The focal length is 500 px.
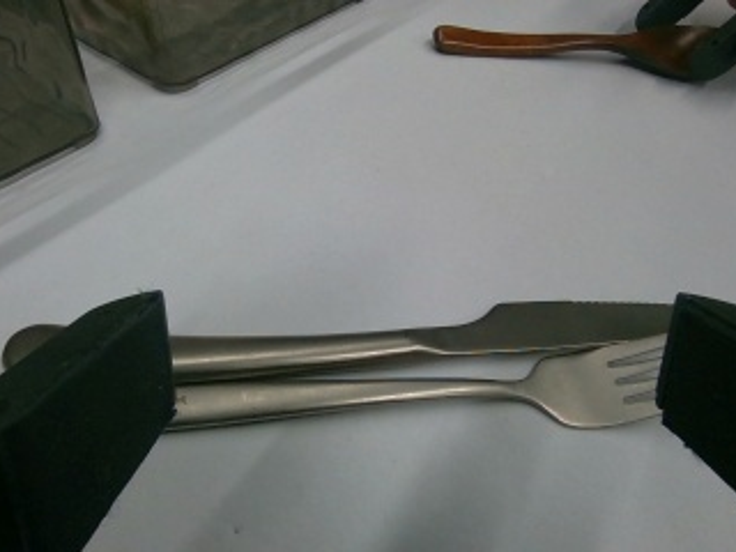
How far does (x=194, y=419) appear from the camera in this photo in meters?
0.124

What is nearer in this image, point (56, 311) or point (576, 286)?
point (56, 311)

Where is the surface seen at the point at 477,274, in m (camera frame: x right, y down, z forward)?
(0.037, 0.000, 0.170)

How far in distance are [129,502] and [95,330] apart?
0.063 m

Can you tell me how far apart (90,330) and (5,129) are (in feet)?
0.417

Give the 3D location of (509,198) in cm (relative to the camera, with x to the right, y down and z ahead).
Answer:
(5.6, -3.1, 19.7)

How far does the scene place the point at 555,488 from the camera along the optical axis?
128 mm

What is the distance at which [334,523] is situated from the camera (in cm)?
11.6

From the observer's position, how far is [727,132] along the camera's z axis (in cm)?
25.2

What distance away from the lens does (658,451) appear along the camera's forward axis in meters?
0.138

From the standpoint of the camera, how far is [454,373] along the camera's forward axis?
14.5cm

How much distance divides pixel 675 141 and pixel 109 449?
26.8 cm

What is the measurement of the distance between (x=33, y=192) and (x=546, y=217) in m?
0.183

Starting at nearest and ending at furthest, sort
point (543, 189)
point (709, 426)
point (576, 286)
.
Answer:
point (709, 426) < point (576, 286) < point (543, 189)

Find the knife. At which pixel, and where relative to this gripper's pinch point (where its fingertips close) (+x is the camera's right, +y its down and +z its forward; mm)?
(525, 330), offset (39, 9, 41)

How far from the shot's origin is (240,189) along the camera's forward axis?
18.1 cm

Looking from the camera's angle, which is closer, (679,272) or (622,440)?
(622,440)

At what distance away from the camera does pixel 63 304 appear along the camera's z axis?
5.61 inches
